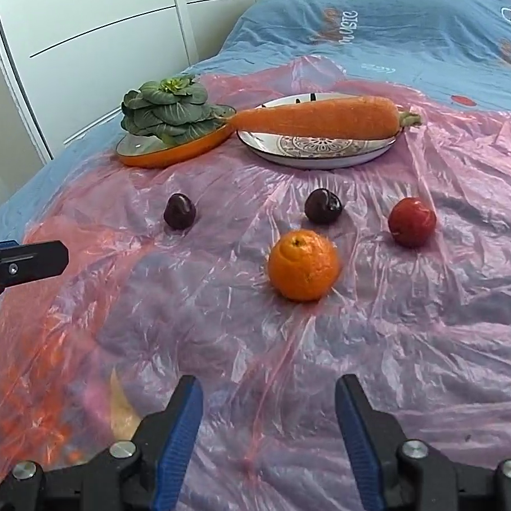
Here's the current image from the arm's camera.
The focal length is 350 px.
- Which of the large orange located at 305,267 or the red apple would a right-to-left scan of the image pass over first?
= the red apple
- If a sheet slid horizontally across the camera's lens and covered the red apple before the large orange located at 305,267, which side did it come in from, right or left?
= right
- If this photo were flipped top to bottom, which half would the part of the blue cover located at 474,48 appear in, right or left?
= right
